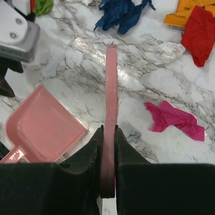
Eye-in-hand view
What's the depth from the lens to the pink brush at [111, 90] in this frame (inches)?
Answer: Approximately 6.2 inches
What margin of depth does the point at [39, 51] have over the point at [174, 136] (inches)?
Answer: Approximately 2.7 inches
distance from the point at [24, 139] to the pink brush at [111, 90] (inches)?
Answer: Approximately 12.5 inches
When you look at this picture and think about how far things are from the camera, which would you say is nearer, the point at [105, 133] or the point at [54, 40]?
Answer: The point at [105, 133]
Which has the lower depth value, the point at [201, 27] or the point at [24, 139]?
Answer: The point at [201, 27]
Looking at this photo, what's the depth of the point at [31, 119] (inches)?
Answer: Approximately 15.5 inches
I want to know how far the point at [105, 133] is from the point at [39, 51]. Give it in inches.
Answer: Approximately 13.0 inches
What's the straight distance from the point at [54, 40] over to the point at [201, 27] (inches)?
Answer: Approximately 11.4 inches
